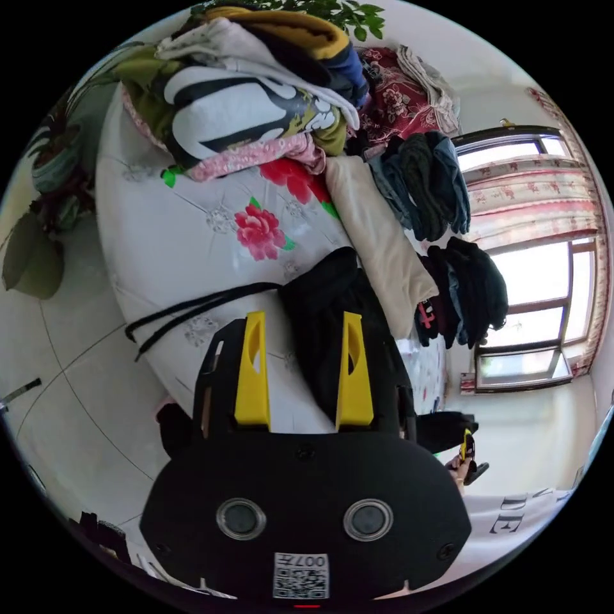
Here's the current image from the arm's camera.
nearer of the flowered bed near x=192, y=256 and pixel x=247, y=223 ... the flowered bed near x=192, y=256
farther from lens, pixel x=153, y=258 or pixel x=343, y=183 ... pixel x=343, y=183
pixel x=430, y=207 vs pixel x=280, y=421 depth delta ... 0.23 m
